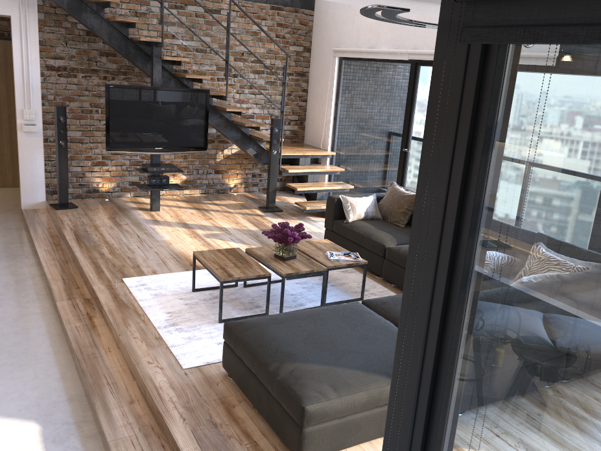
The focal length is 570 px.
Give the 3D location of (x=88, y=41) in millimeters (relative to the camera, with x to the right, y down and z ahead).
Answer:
(-2566, -2222, 7015)

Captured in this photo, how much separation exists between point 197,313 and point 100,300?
781 millimetres

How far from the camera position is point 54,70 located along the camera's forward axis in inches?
272

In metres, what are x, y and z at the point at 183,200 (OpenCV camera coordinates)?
(-1.58, -0.33, 7.80)

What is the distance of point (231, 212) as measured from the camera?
24.2 feet

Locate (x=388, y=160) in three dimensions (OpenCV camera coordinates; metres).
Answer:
(1.10, -0.81, 7.21)

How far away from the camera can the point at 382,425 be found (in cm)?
296

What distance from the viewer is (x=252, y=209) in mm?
7639

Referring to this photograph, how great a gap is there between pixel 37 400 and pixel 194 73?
5.26 m

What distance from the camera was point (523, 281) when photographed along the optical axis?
3.73 feet

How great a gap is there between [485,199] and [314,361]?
200cm

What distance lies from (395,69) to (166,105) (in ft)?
9.07

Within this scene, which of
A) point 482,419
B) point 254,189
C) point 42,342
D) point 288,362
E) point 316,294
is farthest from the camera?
point 254,189

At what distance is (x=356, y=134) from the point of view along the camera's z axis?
7.77 metres

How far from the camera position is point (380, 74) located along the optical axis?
7.22m

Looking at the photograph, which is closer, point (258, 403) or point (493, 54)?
point (493, 54)

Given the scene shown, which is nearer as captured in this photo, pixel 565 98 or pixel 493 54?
pixel 565 98

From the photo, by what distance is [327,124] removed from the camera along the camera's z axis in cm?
825

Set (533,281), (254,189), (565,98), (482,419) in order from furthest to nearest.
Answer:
(254,189) > (482,419) > (533,281) > (565,98)

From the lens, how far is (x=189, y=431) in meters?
2.99

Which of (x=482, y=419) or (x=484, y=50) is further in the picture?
(x=482, y=419)

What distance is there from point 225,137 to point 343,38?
2130 millimetres

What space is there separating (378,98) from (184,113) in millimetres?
2425
